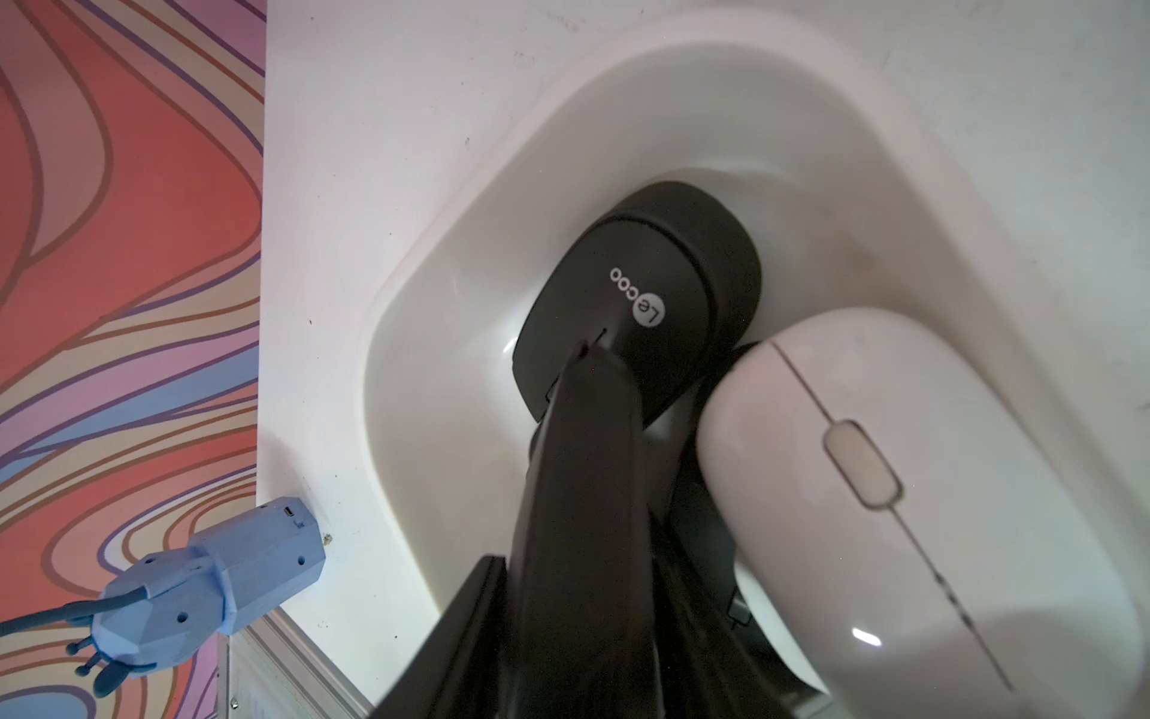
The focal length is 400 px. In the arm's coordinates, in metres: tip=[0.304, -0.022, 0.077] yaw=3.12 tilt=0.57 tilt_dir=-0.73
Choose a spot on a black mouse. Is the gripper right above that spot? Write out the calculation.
Black mouse: at (642, 292)
Spot straight below the gripper: (654, 471)
Error right in the picture ≈ 0.005 m, ignoring height (the point only appears left of the landing spot because of the viewpoint)
Error up in the picture ≈ 0.064 m
Picture right, in the arm's axes = (cos(yaw), sin(yaw)) = (cos(3.12), sin(3.12)) = (-1.000, 0.022)
Picture up, in the arm's axes = (-sin(yaw), cos(yaw)) = (-0.022, -1.000)
Move = error right · picture right + error up · picture up = 0.005 · (-1.000, 0.022) + 0.064 · (-0.022, -1.000) = (-0.006, -0.064) m
Target = tip + move = (0.304, -0.022) + (-0.006, -0.064) = (0.298, -0.086) m
Distance to move = √((-0.006)² + (-0.064)²) = 0.064 m
Lined up (within 0.02 m)? 0.064 ≥ 0.02, so no
